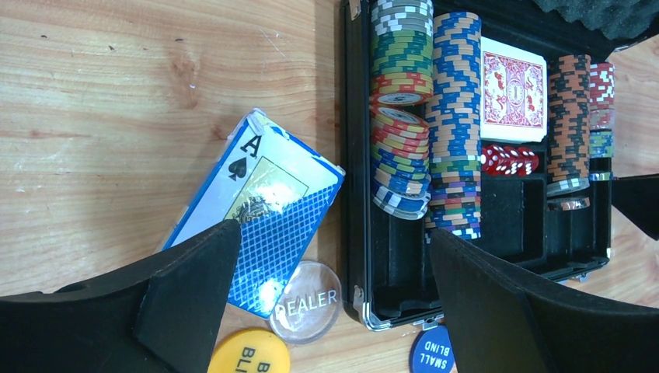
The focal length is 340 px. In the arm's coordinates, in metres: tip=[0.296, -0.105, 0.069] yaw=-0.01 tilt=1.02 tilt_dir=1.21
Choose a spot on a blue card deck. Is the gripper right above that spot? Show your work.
Blue card deck: pixel (256, 206)
Spot straight below the gripper: (299, 226)
Error right in the picture ≈ -0.025 m
Error up in the picture ≈ 0.011 m
Picture right, in the arm's axes = (cos(yaw), sin(yaw)) = (cos(-0.01), sin(-0.01)) = (1.000, -0.010)
Picture up, in the arm's axes = (-sin(yaw), cos(yaw)) = (0.010, 1.000)
Move = error right * picture right + error up * picture up = -0.025 * (1.000, -0.010) + 0.011 * (0.010, 1.000) = (-0.025, 0.011) m
Goal = tip + move = (0.296, -0.105) + (-0.025, 0.011) = (0.271, -0.094) m
Length of the move = sqrt((-0.025)^2 + 0.011^2) = 0.027 m
Lined up (within 0.02 m)? 0.027 >= 0.02, so no
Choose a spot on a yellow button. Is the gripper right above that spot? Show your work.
Yellow button: pixel (249, 353)
Spot straight below the gripper: (299, 226)
Error right in the picture ≈ -0.020 m
Error up in the picture ≈ -0.072 m
Picture right, in the arm's axes = (cos(yaw), sin(yaw)) = (cos(-0.01), sin(-0.01)) = (1.000, -0.010)
Picture up, in the arm's axes = (-sin(yaw), cos(yaw)) = (0.010, 1.000)
Move = error right * picture right + error up * picture up = -0.020 * (1.000, -0.010) + (-0.072) * (0.010, 1.000) = (-0.021, -0.072) m
Goal = tip + move = (0.296, -0.105) + (-0.021, -0.072) = (0.275, -0.177) m
Length of the move = sqrt((-0.021)^2 + (-0.072)^2) = 0.075 m
Lined up (within 0.02 m)? 0.075 >= 0.02, so no
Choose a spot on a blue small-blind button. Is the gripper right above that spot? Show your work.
Blue small-blind button: pixel (429, 355)
Spot straight below the gripper: (299, 226)
Error right in the picture ≈ 0.120 m
Error up in the picture ≈ -0.102 m
Picture right, in the arm's axes = (cos(yaw), sin(yaw)) = (cos(-0.01), sin(-0.01)) = (1.000, -0.010)
Picture up, in the arm's axes = (-sin(yaw), cos(yaw)) = (0.010, 1.000)
Move = error right * picture right + error up * picture up = 0.120 * (1.000, -0.010) + (-0.102) * (0.010, 1.000) = (0.119, -0.103) m
Goal = tip + move = (0.296, -0.105) + (0.119, -0.103) = (0.415, -0.208) m
Length of the move = sqrt(0.119^2 + (-0.103)^2) = 0.157 m
Lined up (within 0.02 m)? 0.157 >= 0.02, so no
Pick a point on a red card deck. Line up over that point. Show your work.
Red card deck: pixel (513, 89)
Spot straight below the gripper: (299, 226)
Error right in the picture ≈ 0.170 m
Error up in the picture ≈ 0.105 m
Picture right, in the arm's axes = (cos(yaw), sin(yaw)) = (cos(-0.01), sin(-0.01)) = (1.000, -0.010)
Picture up, in the arm's axes = (-sin(yaw), cos(yaw)) = (0.010, 1.000)
Move = error right * picture right + error up * picture up = 0.170 * (1.000, -0.010) + 0.105 * (0.010, 1.000) = (0.171, 0.103) m
Goal = tip + move = (0.296, -0.105) + (0.171, 0.103) = (0.467, -0.002) m
Length of the move = sqrt(0.171^2 + 0.103^2) = 0.200 m
Lined up to begin with (within 0.02 m)? 0.200 >= 0.02, so no
